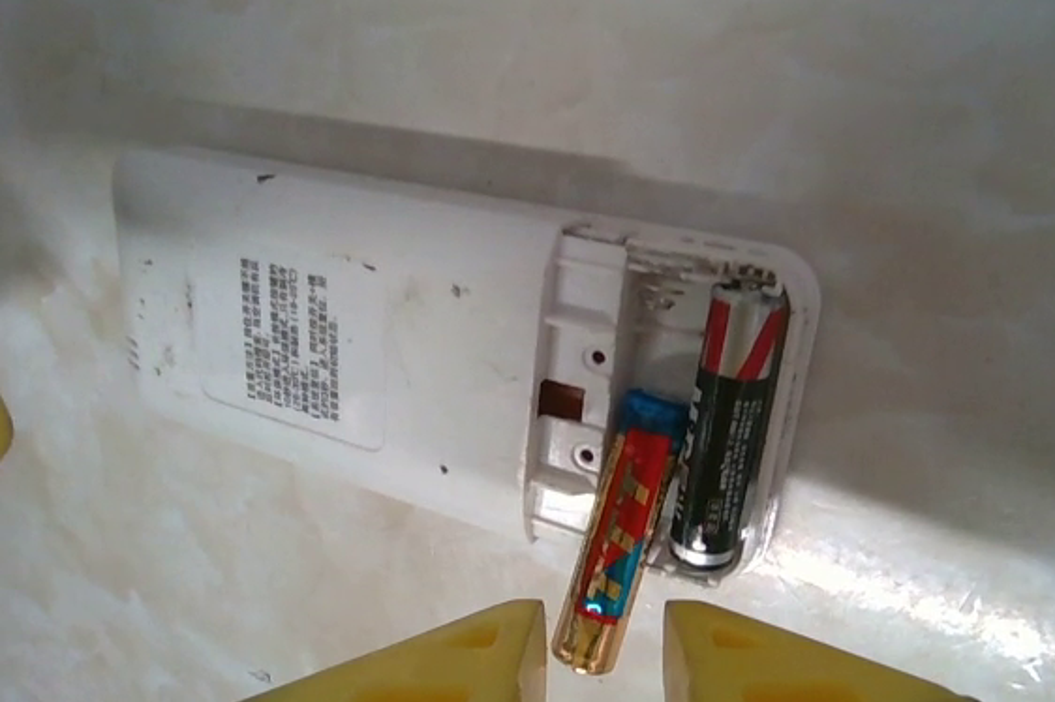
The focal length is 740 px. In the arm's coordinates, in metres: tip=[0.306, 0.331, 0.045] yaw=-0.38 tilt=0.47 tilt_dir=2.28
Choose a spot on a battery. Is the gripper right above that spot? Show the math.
Battery: pixel (748, 312)
Spot straight below the gripper: (654, 570)
Offset right in the image: about 0.011 m
Offset up in the image: about 0.039 m
Image right, in the arm's axes = (cos(yaw), sin(yaw)) = (cos(-0.38), sin(-0.38)) = (0.929, -0.371)
Image up, in the arm's axes = (-sin(yaw), cos(yaw)) = (0.371, 0.929)
Move = offset right * image right + offset up * image up = 0.011 * (0.929, -0.371) + 0.039 * (0.371, 0.929) = (0.025, 0.032) m
Target = tip + move = (0.306, 0.331) + (0.025, 0.032) = (0.331, 0.363) m
Length of the move = sqrt(0.025^2 + 0.032^2) = 0.041 m
Lined up (within 0.02 m)? 0.041 >= 0.02, so no
